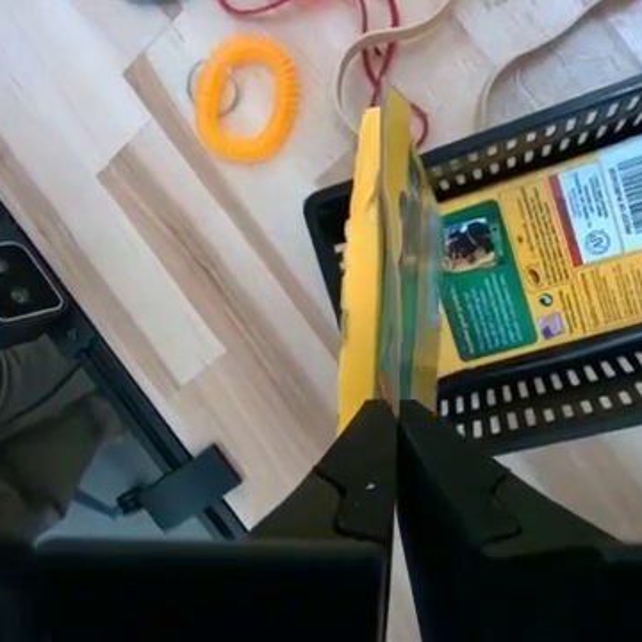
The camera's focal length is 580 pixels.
Prompt: distance camera the orange coil
Response: Around 25.7 cm

Prompt: the orange coil, width
Response: Around 4.8 cm

